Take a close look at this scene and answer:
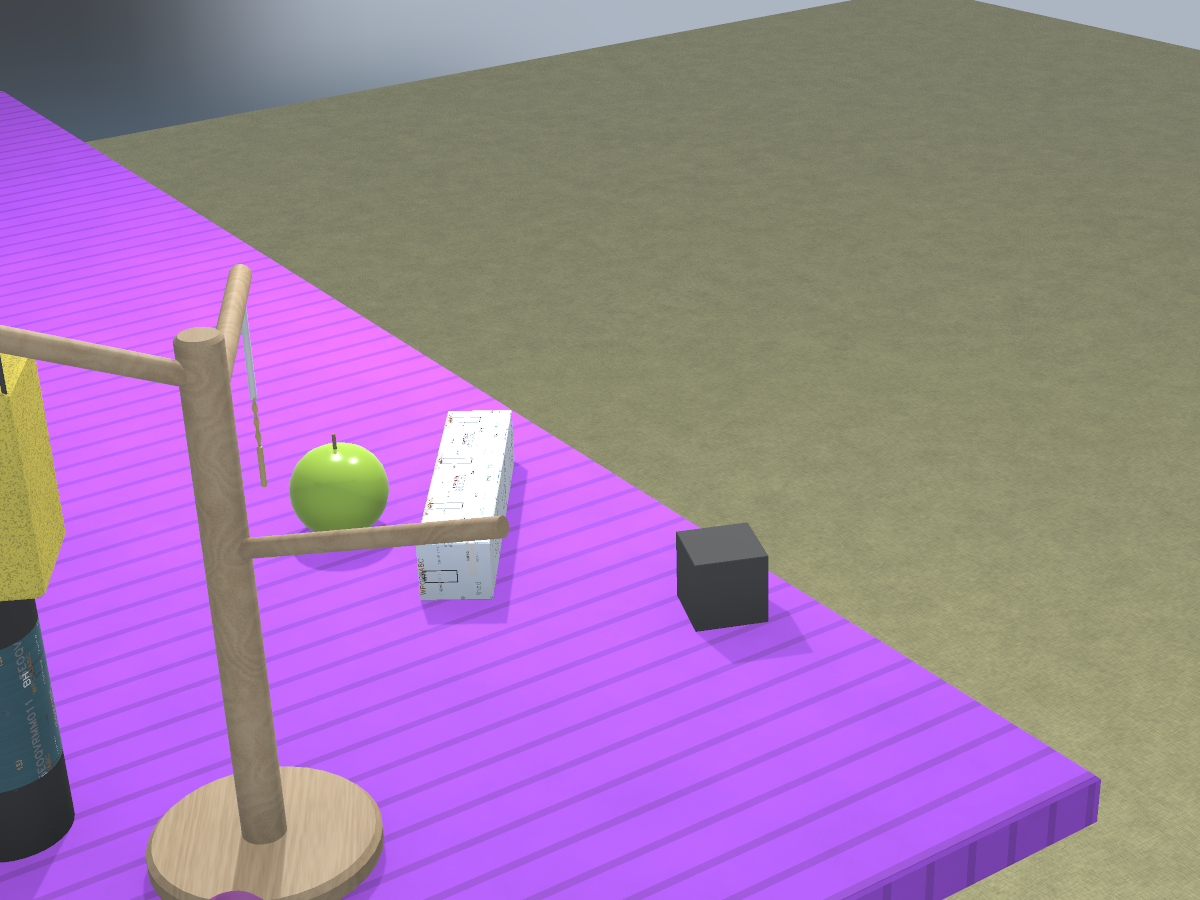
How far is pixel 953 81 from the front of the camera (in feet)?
19.040

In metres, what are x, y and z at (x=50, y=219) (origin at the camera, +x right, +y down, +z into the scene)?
(-0.538, -0.226, 1.835)

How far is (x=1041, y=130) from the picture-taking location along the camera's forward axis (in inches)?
207.77

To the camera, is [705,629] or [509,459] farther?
[509,459]

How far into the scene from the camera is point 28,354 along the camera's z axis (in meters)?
0.746

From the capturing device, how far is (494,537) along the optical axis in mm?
764

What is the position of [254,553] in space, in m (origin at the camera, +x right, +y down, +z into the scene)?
(-0.152, 0.046, 0.823)

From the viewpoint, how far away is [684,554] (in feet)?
3.566

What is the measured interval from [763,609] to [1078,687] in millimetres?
1719

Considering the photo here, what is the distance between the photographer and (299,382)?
1440 millimetres

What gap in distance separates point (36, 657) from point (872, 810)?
411mm

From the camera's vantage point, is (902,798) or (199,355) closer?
(199,355)

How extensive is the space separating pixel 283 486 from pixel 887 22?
564.8 cm

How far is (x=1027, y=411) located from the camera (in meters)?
3.550

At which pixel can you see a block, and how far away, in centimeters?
(722,576), 107.1 centimeters

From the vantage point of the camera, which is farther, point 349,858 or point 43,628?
point 43,628

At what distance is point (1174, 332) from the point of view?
3884 millimetres

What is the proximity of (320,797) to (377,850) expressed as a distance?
0.049m
